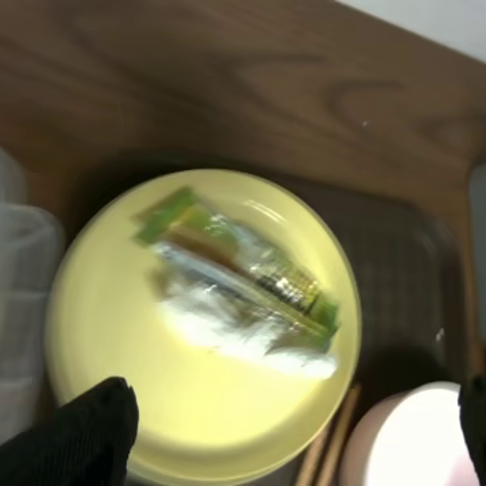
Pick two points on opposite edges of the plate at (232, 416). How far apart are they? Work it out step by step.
True size ≈ 18.3 cm
Opposite edges: (97, 215), (313, 436)
Apparent size = √((313 − 97)² + (436 − 215)²) = 309 px
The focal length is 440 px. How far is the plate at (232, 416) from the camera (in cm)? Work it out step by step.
Distance = focal length × true size ÷ apparent size = 440 × 18.3 ÷ 309 = 26.1 cm
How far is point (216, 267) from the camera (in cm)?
25.8
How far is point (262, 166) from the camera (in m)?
0.32
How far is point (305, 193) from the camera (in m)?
0.33
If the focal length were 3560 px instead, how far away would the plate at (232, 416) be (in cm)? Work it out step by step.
Distance = focal length × true size ÷ apparent size = 3560 × 18.3 ÷ 309 = 210.8 cm
